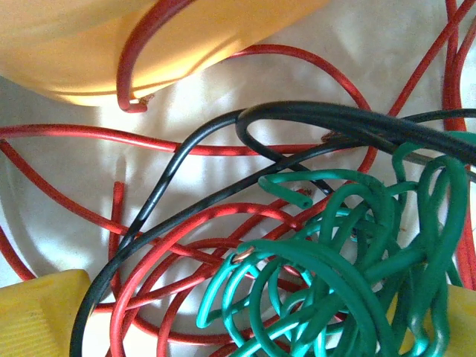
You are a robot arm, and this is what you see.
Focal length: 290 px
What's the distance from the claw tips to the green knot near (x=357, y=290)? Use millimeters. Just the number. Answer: 42
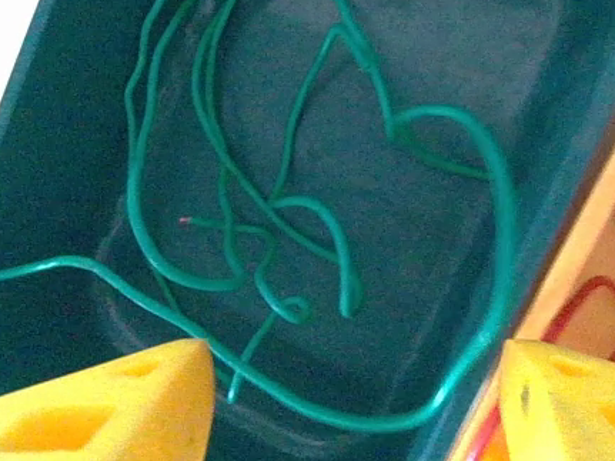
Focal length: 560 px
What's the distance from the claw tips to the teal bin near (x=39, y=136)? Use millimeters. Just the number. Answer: 143
